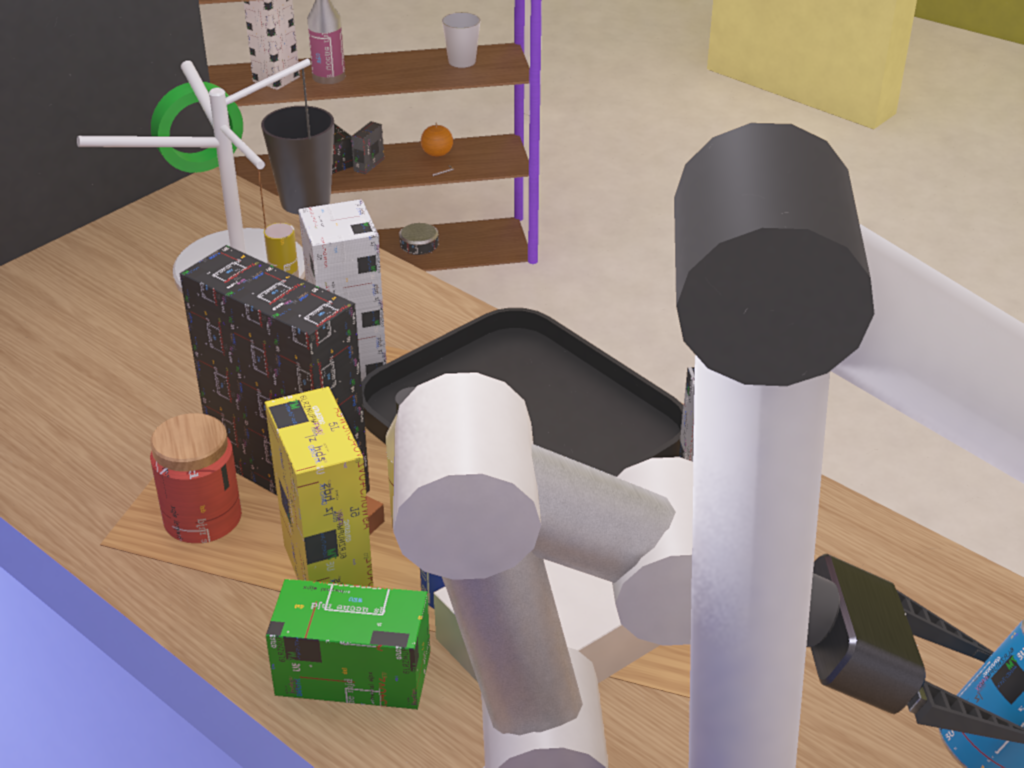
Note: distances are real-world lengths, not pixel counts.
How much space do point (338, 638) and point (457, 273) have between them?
200.8cm

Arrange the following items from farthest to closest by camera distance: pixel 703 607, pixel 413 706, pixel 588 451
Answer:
1. pixel 588 451
2. pixel 413 706
3. pixel 703 607

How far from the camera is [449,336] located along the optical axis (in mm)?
1575

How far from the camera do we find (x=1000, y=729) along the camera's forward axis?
3.279ft

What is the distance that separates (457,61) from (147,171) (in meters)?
1.21

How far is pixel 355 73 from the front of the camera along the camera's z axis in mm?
2925

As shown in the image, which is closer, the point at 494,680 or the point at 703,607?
the point at 703,607

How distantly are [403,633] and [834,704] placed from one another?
364 mm

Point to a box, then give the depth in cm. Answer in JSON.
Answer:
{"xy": [320, 489], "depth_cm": 119.9}

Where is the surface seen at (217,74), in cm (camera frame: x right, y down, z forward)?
(-59.0, -62.0, 292.1)

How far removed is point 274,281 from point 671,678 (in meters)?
0.49

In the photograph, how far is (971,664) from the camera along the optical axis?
1249mm

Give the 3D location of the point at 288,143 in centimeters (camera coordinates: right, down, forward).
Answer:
(-25.6, -27.5, 166.9)

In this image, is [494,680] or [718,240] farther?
[494,680]

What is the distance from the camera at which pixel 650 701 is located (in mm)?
1217

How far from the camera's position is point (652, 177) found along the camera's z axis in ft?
11.32

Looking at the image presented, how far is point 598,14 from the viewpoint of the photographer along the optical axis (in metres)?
4.17

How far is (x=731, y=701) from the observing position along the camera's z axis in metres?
0.80
